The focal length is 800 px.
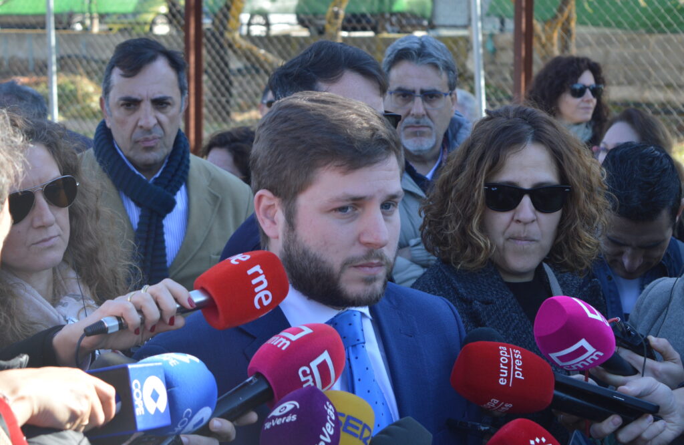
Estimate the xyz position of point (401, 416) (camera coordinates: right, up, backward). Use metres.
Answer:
(0.16, -0.51, -2.12)

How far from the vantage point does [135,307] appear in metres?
1.70

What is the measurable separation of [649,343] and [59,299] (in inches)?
73.3

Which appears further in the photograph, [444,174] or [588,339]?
[444,174]

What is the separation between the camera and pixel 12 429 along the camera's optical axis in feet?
4.25

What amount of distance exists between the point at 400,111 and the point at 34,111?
6.82 feet

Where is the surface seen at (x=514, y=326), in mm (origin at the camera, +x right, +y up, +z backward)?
(591, -355, -2746)

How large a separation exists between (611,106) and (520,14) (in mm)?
2462

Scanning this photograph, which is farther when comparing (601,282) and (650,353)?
(601,282)

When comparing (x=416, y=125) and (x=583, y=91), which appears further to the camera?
(x=583, y=91)

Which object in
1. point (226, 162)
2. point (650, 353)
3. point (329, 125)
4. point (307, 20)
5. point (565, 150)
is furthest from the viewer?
point (307, 20)

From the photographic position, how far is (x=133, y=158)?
4.47 metres

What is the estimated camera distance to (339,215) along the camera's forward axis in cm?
200

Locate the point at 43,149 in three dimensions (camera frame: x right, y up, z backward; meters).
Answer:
(-0.96, 0.24, -2.58)

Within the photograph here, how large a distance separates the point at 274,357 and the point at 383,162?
24.0 inches

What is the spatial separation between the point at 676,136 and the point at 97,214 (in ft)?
19.3

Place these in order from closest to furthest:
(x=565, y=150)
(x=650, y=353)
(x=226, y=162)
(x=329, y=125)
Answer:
(x=329, y=125), (x=650, y=353), (x=565, y=150), (x=226, y=162)

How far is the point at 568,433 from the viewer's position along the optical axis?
261cm

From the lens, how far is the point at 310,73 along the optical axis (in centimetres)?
321

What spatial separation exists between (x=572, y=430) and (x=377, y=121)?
1.07 meters

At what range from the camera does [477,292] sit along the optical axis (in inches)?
109

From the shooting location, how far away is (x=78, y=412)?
1.39m

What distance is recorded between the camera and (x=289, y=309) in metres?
2.17
